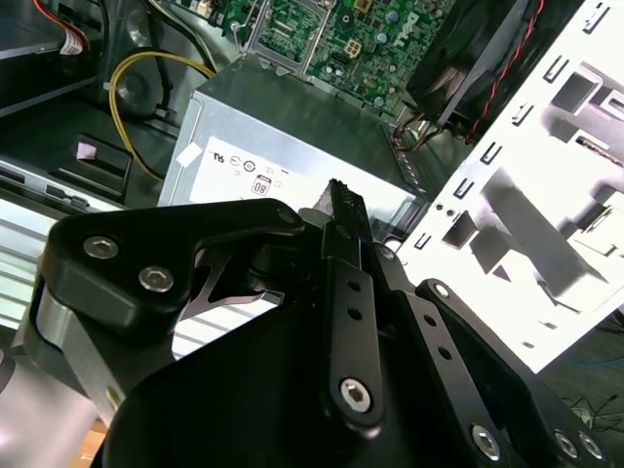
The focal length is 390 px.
1. I need to know which of pixel [572, 369] and pixel [118, 295] is farther from the camera.
Pixel [572, 369].
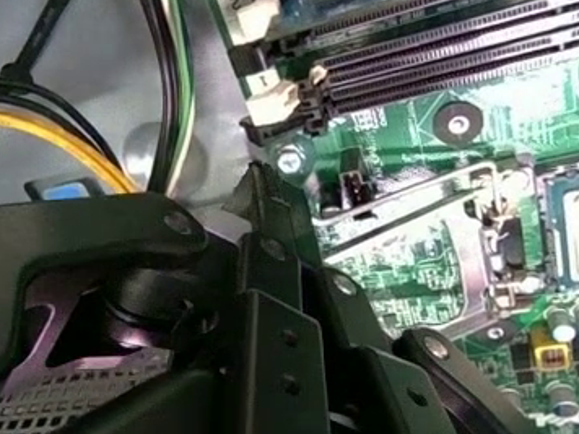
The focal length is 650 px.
2. I need to know which of pixel [483, 363] and pixel [441, 85] is farther from the camera.
Pixel [483, 363].
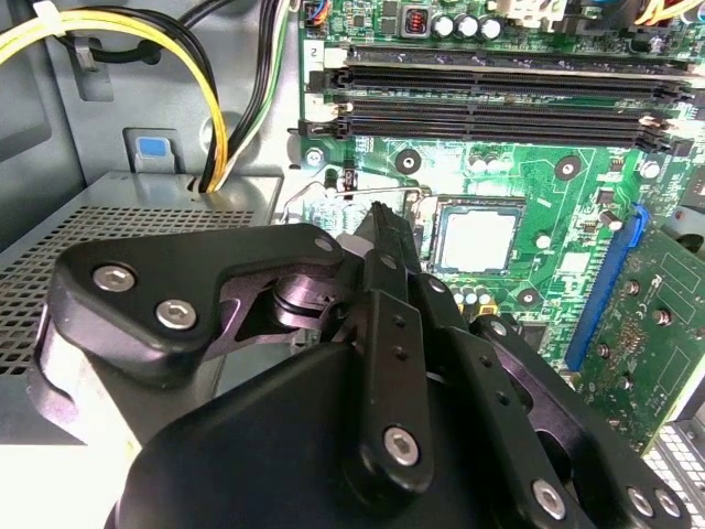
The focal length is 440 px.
3. I need to know which of pixel [63, 299] and pixel [88, 106] is farther from the camera.
Pixel [88, 106].
